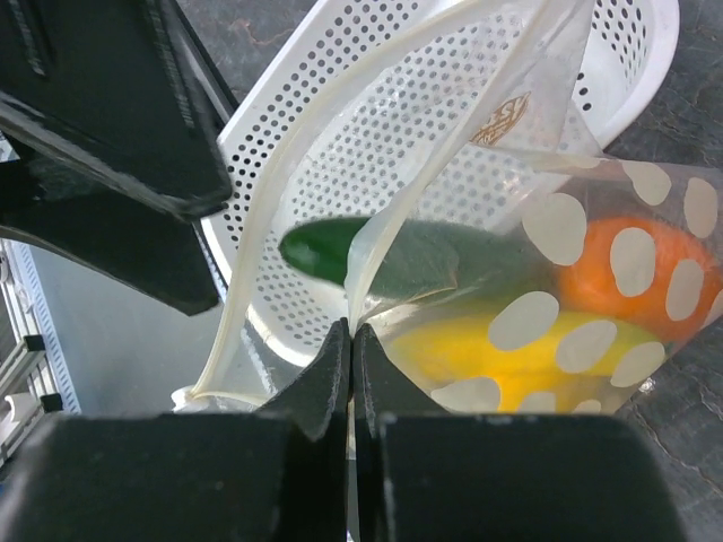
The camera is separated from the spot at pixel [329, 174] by 0.438 meters.
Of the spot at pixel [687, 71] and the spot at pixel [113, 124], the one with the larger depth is the spot at pixel [687, 71].
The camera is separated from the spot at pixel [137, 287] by 0.157 meters.
